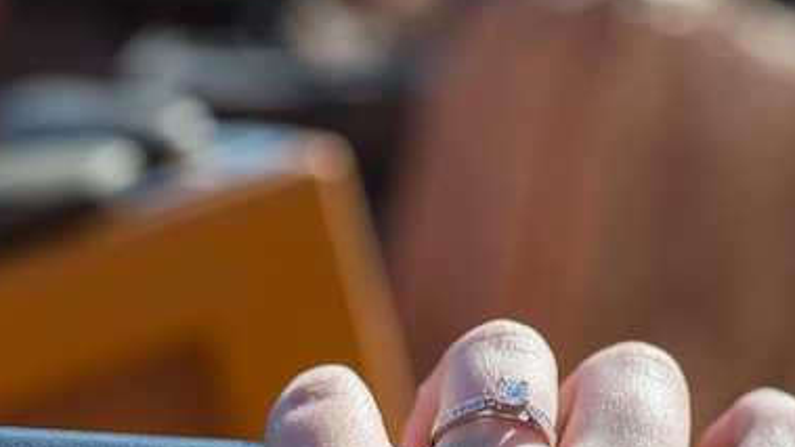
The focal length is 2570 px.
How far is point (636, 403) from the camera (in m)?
0.41
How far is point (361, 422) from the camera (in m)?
0.40
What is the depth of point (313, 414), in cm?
40.2
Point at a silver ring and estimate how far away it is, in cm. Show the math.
Position in the image: (498, 408)
Edge pixels: (437, 418), (544, 412)
Size in the image = sqrt((544 - 437)**2 + (418 - 412)**2) = 107 px
Physical size ~ 1.7 cm
Depth = focal length * physical size / size in the image = 2570 * 1.7 / 107 = 40.8 cm
